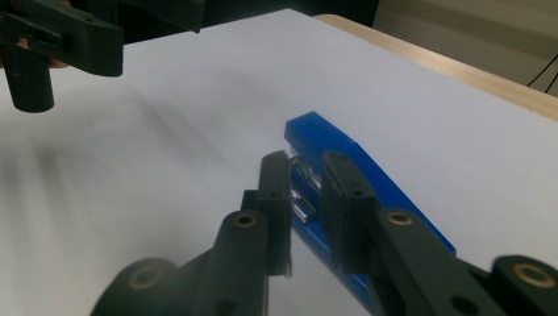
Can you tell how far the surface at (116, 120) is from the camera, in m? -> 0.268 m.
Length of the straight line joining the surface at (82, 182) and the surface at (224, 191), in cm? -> 10.7 cm.
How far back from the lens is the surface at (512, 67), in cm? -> 111.8 cm.
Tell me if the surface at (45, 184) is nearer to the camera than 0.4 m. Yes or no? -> Yes.
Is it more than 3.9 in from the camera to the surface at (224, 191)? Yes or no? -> Yes.
